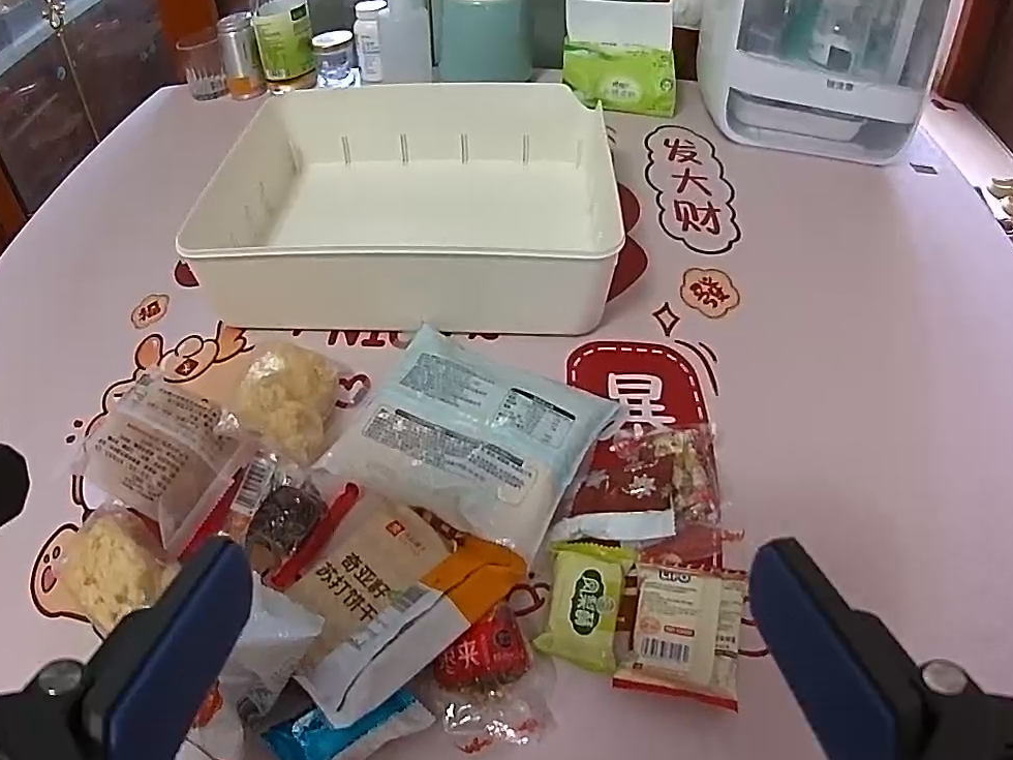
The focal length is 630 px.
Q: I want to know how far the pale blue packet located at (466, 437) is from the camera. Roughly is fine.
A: 37 cm.
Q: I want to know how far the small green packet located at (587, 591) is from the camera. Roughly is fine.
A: 32 cm.
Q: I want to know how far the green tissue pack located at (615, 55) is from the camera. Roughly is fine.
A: 64 cm.
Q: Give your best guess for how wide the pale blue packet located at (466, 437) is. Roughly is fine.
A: 13 cm.
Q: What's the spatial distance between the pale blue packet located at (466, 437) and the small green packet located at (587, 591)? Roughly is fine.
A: 11 cm.
